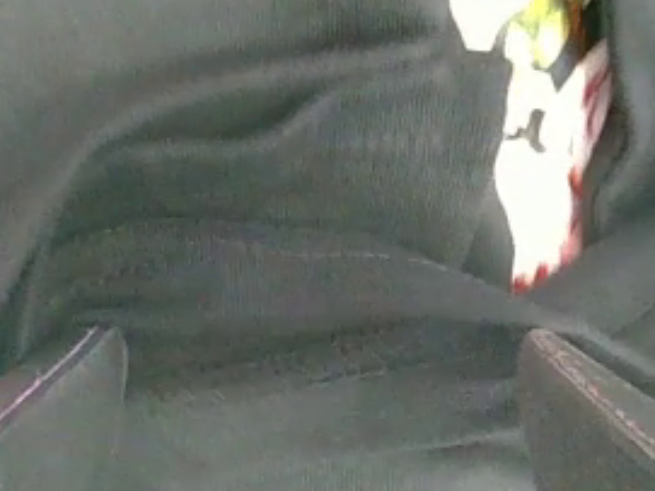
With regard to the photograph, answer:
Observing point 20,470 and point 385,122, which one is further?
point 385,122

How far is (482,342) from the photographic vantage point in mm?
169

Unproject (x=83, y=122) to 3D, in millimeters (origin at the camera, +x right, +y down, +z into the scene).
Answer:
(-38, -19, 147)

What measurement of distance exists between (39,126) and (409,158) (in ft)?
0.199

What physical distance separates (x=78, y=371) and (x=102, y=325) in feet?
0.066

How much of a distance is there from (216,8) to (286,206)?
34 mm

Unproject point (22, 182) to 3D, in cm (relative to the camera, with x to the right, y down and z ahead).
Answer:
(-4.7, -1.0, 14.5)

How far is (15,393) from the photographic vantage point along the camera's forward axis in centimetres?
11.1

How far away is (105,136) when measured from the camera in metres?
0.142

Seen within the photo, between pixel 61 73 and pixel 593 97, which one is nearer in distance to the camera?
pixel 61 73

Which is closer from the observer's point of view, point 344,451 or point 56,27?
point 56,27

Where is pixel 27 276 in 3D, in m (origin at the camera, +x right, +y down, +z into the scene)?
(-0.045, 0.005, 0.142)

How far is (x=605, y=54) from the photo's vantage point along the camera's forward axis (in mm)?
179

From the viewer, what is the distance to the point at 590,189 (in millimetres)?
194

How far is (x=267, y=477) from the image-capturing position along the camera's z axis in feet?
0.563

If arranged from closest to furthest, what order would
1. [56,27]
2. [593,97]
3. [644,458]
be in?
[644,458] → [56,27] → [593,97]

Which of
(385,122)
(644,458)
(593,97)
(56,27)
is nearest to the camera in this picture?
(644,458)

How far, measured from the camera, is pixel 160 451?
6.29 inches

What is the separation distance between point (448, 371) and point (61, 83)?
3.22 inches

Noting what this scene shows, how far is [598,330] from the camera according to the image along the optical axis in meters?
0.178

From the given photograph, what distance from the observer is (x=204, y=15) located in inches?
5.83

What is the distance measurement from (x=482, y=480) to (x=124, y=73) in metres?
0.103
